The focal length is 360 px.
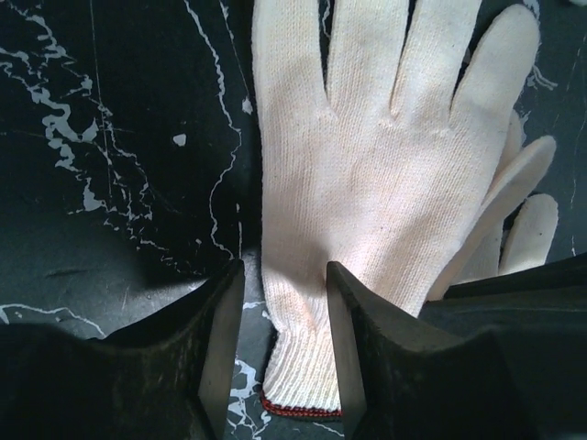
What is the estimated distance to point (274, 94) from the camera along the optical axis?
0.13 meters

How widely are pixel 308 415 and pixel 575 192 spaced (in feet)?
0.66

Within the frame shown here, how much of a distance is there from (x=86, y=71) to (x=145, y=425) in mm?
103

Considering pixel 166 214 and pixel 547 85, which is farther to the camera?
pixel 547 85

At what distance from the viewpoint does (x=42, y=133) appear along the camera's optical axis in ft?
0.36

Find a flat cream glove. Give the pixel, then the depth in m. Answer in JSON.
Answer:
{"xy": [376, 165], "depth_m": 0.148}

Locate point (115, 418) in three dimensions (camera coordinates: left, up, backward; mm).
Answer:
(22, -26, -46)

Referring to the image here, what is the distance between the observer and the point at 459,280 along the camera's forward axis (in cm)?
18.9

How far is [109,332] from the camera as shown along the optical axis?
14.3 cm

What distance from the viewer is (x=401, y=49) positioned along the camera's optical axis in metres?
0.14

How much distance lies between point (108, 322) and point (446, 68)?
0.552ft

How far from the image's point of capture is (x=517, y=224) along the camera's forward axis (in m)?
0.20

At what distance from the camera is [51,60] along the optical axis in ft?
0.34

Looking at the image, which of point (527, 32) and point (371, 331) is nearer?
point (371, 331)

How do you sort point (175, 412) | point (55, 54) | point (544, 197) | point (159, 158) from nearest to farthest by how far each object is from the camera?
point (175, 412), point (55, 54), point (159, 158), point (544, 197)

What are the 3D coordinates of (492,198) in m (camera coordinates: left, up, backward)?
(-0.093, 0.011, -0.161)

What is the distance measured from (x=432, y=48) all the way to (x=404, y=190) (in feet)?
0.18

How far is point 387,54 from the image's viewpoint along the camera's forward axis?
134mm
